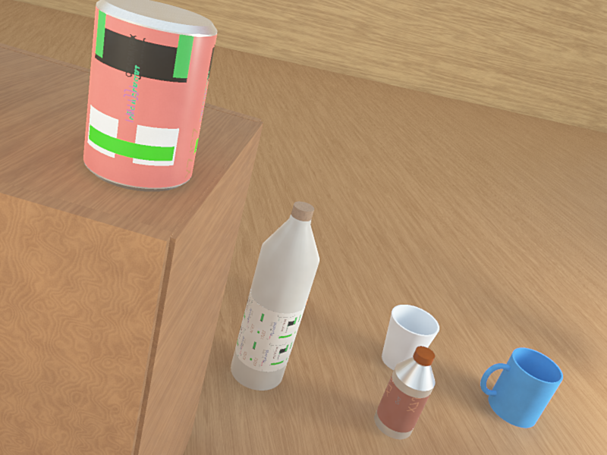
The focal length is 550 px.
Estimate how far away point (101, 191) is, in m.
0.352
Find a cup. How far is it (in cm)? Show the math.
Position in the image: (404, 339)
Opposite edges: (387, 334), (429, 344)
Size in pixels = sqrt((429 - 387)^2 + (344 - 334)^2) = 43 px
Real size ≈ 7.5 cm
Depth = focal length * real size / size in pixels = 550 * 7.5 / 43 = 95.9 cm
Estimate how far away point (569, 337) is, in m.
1.278
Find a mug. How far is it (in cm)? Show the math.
Position in the image: (521, 388)
Opposite edges: (498, 416), (538, 352)
Size in pixels = sqrt((538 - 498)^2 + (416 - 352)^2) = 75 px
Real size ≈ 13.5 cm
Depth = focal length * real size / size in pixels = 550 * 13.5 / 75 = 99.0 cm
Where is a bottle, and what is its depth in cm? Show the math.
Position in the image: (406, 394)
Opposite edges: (388, 382), (427, 401)
Size in pixels = sqrt((427 - 388)^2 + (401 - 382)^2) = 43 px
Real size ≈ 6.2 cm
Depth = focal length * real size / size in pixels = 550 * 6.2 / 43 = 79.3 cm
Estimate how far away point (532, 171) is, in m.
2.505
